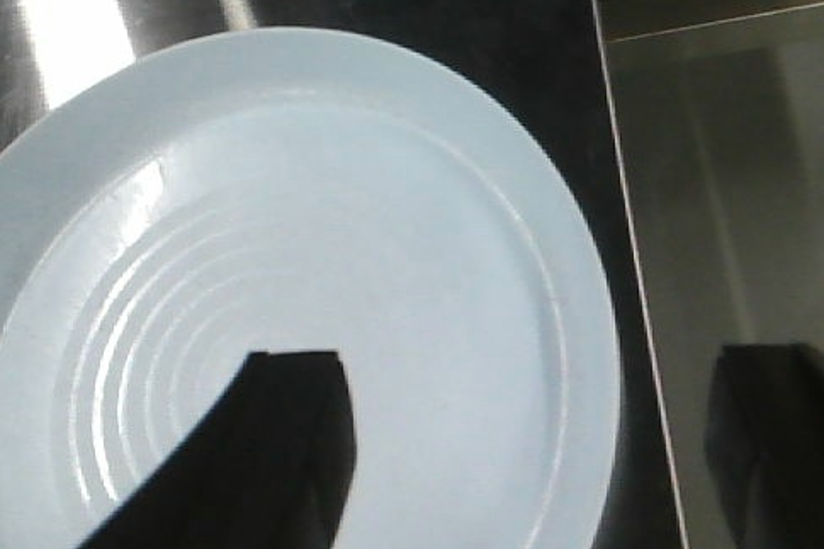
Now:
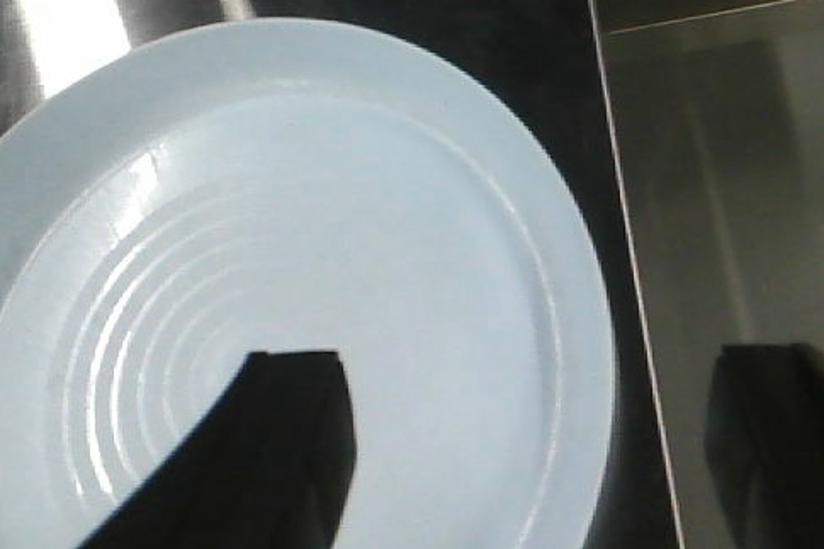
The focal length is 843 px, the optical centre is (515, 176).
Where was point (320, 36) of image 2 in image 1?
[326, 45]
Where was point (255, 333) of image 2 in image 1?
[261, 339]
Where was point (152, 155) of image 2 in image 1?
[159, 163]
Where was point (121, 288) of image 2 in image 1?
[127, 295]
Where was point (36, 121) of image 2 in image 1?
[42, 131]
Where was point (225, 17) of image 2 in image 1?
[230, 27]
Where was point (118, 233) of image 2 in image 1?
[124, 241]
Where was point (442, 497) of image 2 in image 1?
[447, 504]
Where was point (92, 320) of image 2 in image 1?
[99, 327]
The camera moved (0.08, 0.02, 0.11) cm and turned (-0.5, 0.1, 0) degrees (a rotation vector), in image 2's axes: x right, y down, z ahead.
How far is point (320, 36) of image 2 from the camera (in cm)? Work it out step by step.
In image 1: (326, 45)
Lens distortion: small
With the camera's turn undone = (326, 45) rotated by (0.5, -0.1, 0) degrees = (324, 37)
Disparity in x = 324 − 320 = 4 px, too small to triangulate
Estimated depth ≈ 23.2 cm
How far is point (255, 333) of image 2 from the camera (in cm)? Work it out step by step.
In image 1: (261, 339)
Lens distortion: small
With the camera's turn undone = (261, 339) rotated by (0.5, -0.1, 0) degrees = (260, 331)
Disparity in x = 260 − 255 = 5 px, too small to triangulate
Estimated depth ≈ 22.0 cm
